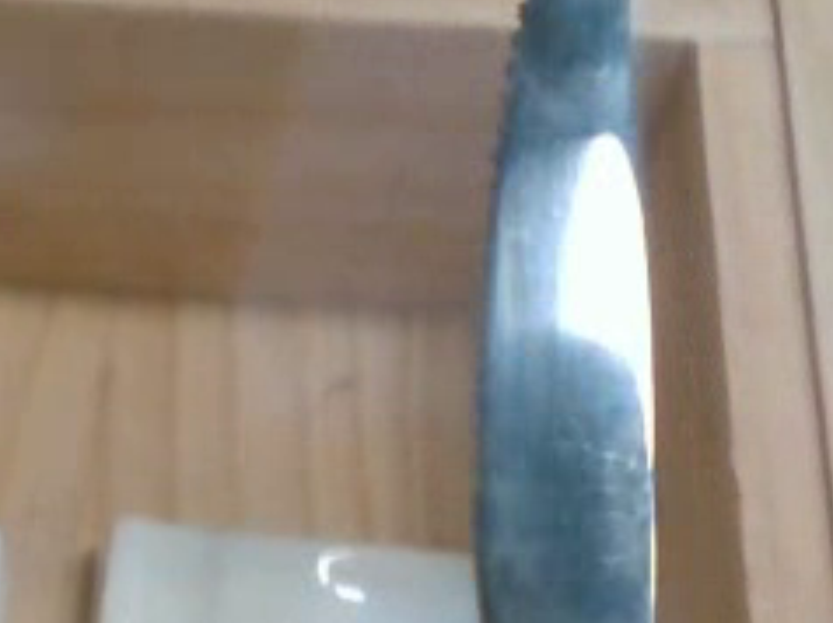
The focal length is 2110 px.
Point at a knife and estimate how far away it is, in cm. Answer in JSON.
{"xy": [565, 421], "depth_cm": 18.0}
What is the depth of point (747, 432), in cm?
33.7
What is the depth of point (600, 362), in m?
0.18
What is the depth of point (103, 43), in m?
0.38
